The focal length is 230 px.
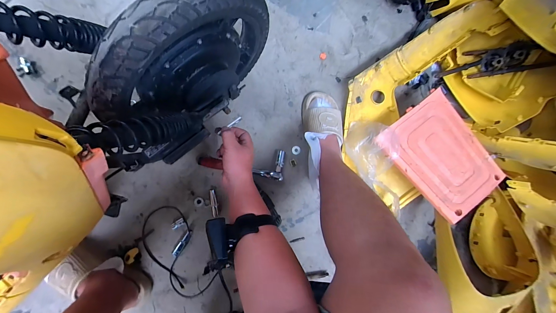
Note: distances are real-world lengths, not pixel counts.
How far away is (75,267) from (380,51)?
1.06 metres

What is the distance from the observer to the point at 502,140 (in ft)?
2.41

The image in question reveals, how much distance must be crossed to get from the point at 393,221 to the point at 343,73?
1.760 ft

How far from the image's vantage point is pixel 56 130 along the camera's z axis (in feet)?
0.65

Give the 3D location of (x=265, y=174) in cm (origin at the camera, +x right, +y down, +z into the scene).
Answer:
(-3.5, 5.0, 66.0)

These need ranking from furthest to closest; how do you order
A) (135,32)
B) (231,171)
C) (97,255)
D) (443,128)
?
(443,128) → (97,255) → (231,171) → (135,32)

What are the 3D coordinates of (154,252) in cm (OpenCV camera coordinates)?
(-34.7, 27.0, 65.9)

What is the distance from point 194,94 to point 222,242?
274 mm

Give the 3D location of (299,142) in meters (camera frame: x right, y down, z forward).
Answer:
(0.067, -0.043, 0.733)

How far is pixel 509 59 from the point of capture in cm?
76.3

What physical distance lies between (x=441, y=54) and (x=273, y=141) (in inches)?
23.91

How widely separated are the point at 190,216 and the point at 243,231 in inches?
13.56

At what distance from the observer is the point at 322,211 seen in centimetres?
48.5

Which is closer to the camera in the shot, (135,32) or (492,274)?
(135,32)

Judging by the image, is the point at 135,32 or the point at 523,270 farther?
the point at 523,270

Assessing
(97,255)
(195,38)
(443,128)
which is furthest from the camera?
(443,128)

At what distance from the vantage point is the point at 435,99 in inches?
27.40

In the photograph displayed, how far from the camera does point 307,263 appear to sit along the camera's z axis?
739 millimetres

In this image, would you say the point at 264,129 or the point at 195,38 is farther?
the point at 264,129

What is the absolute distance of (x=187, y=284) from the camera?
2.194ft

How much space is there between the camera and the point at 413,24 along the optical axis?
79.6cm

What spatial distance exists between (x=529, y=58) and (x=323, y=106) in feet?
2.33

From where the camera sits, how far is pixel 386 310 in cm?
24.9
